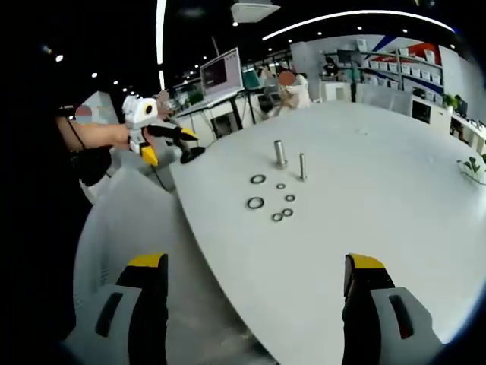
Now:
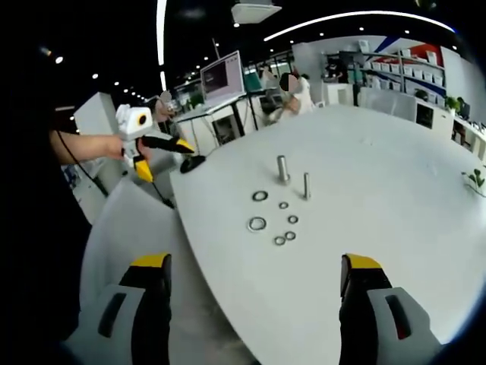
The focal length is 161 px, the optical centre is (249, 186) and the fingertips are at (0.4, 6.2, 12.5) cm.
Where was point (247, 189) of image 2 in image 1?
[246, 174]
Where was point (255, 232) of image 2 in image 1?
[253, 210]
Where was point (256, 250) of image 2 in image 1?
[254, 228]
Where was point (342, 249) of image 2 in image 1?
[340, 236]
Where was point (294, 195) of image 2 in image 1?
[291, 177]
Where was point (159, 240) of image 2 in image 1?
[159, 227]
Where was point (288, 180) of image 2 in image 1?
[285, 164]
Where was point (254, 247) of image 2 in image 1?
[252, 225]
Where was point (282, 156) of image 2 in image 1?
[279, 140]
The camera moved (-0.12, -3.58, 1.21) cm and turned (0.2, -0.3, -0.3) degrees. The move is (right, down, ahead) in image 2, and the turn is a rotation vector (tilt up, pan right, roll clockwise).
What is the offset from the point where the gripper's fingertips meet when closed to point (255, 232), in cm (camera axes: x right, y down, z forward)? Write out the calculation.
Same point in image 1: (253, 210)
Lens distortion: too large to triangulate
Depth by eye ≈ 27.6 cm
Right of the camera ≈ 1.0 cm
Down from the camera ≈ 8.2 cm
From the fingertips = (right, down, depth) - fingertips = (1.0, 8.2, 27.6) - (0.4, 6.2, 12.5) = (0.6, 2.0, 15.1) cm
Between the fingers? no
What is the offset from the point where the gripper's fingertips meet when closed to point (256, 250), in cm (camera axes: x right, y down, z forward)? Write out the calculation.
Same point in image 1: (254, 228)
Lens distortion: too large to triangulate
Depth by eye ≈ 24.6 cm
Right of the camera ≈ 1.1 cm
Down from the camera ≈ 10.4 cm
From the fingertips = (right, down, depth) - fingertips = (1.1, 10.4, 24.6) - (0.4, 6.2, 12.5) = (0.7, 4.2, 12.1) cm
Between the fingers? no
